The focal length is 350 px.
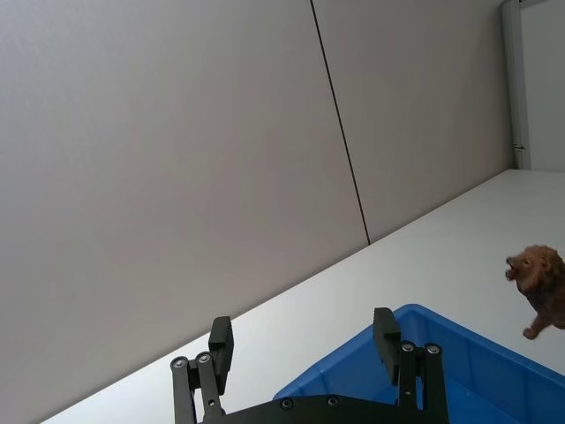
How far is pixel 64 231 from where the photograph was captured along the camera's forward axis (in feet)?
1.390

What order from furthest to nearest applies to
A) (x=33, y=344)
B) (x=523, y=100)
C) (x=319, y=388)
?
(x=523, y=100)
(x=33, y=344)
(x=319, y=388)

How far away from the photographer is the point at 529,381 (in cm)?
25.7

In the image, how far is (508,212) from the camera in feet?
2.023

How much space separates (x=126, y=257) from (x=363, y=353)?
0.323 metres

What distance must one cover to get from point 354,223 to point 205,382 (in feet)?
1.667

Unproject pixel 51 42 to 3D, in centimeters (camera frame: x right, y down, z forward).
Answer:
(-26.8, -18.9, 39.8)

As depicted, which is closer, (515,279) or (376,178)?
(515,279)

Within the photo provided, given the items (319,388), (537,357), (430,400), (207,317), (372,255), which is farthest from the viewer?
(372,255)

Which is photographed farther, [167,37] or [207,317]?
[207,317]

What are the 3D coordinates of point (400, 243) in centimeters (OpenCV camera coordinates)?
(20.9, 6.5, 62.2)

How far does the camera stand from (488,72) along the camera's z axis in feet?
2.339

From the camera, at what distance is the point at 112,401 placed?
43.9cm

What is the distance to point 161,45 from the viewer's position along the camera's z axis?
0.450 m

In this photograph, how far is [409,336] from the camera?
34.9 cm

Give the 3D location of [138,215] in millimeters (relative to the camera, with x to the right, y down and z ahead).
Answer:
(-194, 12, 463)

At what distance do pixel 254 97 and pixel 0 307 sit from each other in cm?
41.6

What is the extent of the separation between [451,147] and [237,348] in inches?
22.13

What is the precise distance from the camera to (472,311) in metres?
0.421

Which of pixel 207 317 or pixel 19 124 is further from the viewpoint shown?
pixel 207 317

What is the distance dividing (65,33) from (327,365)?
46.1 cm

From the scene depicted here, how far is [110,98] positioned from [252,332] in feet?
1.197

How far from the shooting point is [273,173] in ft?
1.784
